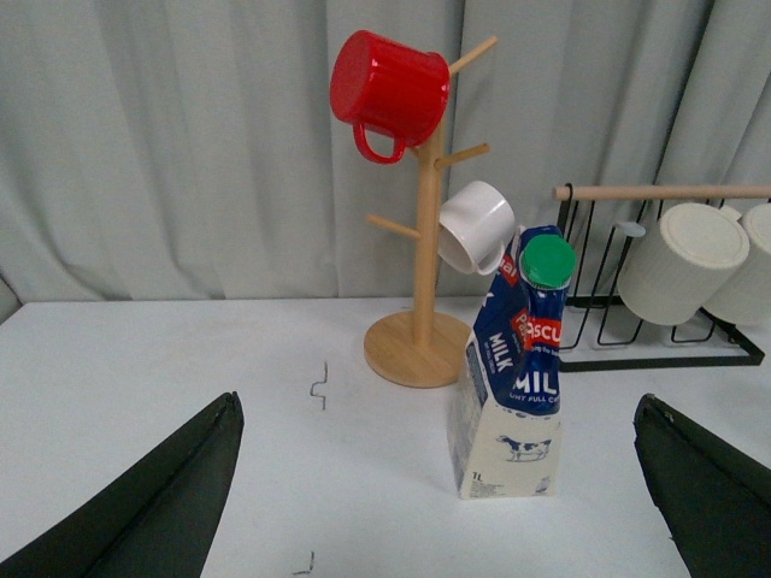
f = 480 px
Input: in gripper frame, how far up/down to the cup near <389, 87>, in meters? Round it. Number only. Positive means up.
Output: 0.03
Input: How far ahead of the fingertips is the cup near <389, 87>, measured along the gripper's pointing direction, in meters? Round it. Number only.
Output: 0.28
